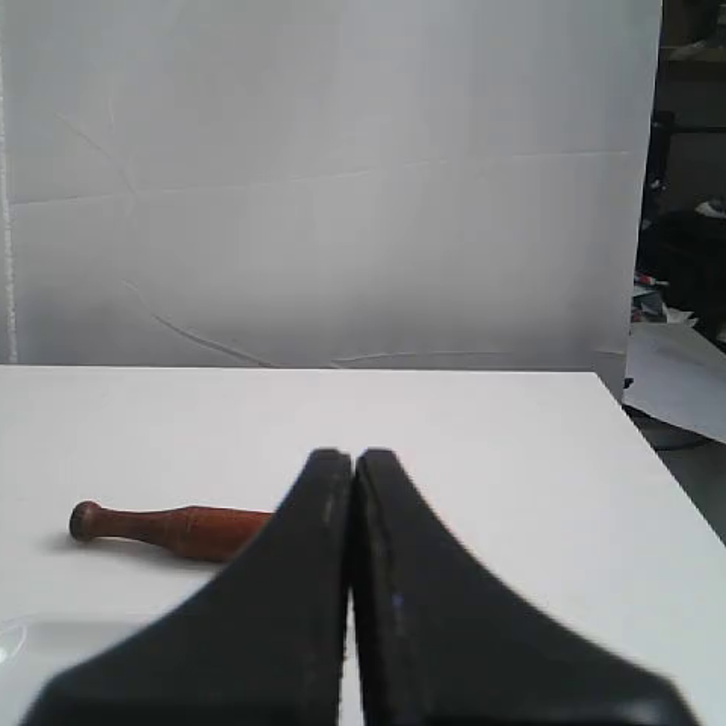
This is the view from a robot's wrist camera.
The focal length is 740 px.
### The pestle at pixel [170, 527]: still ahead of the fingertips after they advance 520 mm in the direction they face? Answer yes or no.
no

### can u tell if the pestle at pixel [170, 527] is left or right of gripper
left

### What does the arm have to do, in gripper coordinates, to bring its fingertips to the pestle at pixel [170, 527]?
left: 103 mm / down: 197 mm / forward: 286 mm

